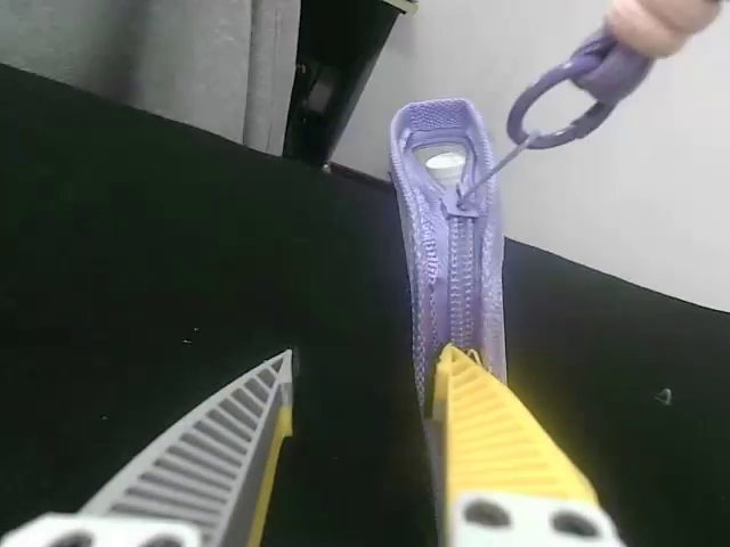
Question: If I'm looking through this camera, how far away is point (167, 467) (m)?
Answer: 0.088 m

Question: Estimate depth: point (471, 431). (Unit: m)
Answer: 0.099 m

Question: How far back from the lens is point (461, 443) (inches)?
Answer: 3.8 in

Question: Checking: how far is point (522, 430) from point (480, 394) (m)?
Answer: 0.015 m

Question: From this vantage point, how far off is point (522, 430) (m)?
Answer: 0.098 m

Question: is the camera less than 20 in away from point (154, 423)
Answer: yes

